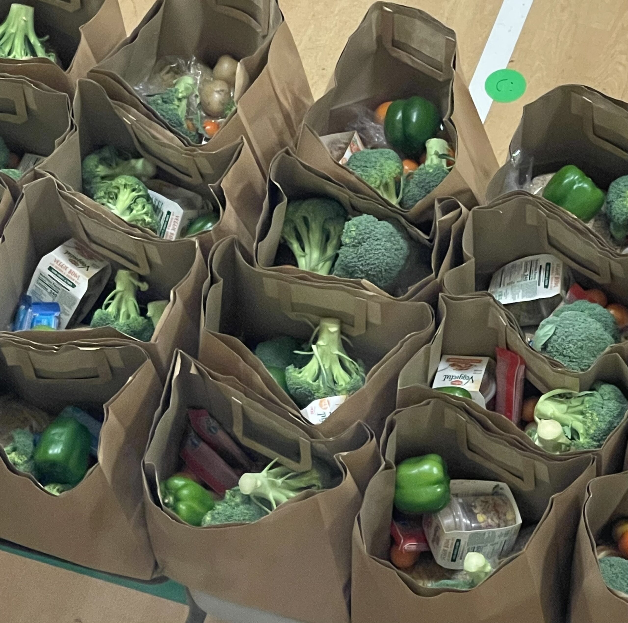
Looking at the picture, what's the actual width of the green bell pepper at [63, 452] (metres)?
0.08 m
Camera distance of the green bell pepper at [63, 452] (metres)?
1.83 m
